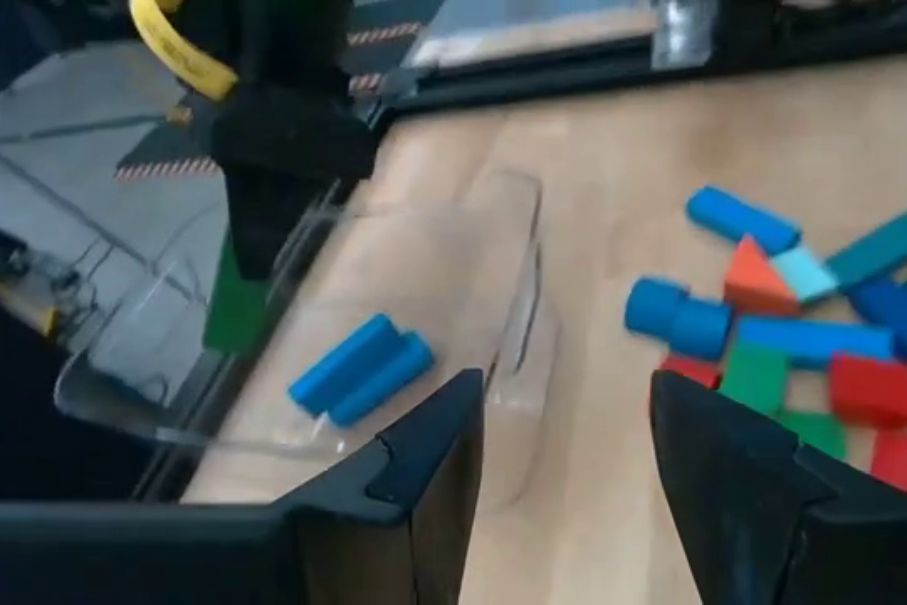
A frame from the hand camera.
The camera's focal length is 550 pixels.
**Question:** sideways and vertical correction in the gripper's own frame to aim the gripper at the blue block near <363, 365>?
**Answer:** Move the gripper 4.3 in left and 3.7 in down.

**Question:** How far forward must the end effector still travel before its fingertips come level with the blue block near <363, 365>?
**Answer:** Close to 8.2 in.

